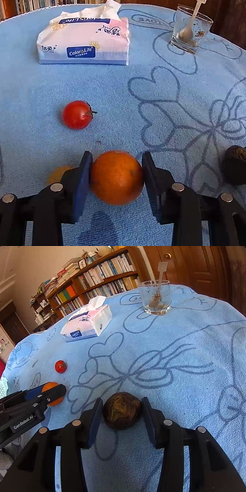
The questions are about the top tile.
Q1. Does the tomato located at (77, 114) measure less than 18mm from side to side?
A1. No.

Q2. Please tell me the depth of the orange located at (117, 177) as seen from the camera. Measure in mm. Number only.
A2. 97

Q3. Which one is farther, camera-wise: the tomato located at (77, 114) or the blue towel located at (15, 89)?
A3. blue towel

